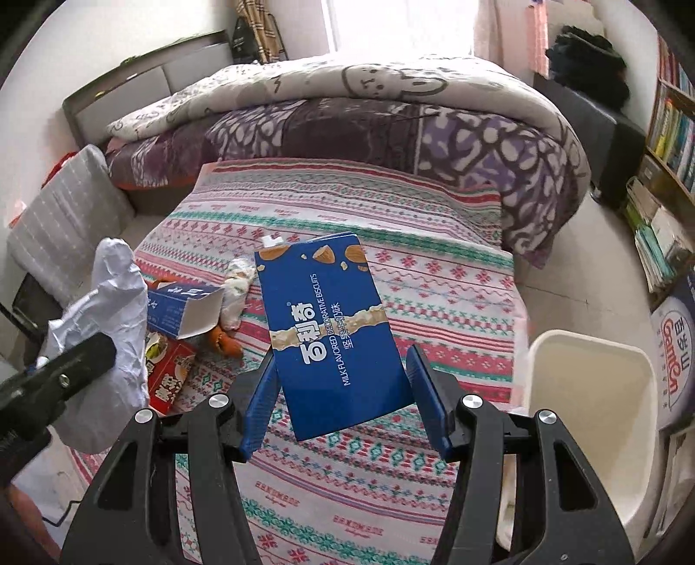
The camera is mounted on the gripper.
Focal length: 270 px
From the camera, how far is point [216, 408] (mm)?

I'd estimate 70 millimeters.

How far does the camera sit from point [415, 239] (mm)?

294 millimeters.

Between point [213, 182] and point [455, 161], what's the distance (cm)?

That's roughly 47.0 centimeters.

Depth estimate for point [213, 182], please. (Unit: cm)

48.8 centimeters from the camera.

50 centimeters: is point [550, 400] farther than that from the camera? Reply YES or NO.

NO

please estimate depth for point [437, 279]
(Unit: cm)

Depth: 27.1 centimeters.

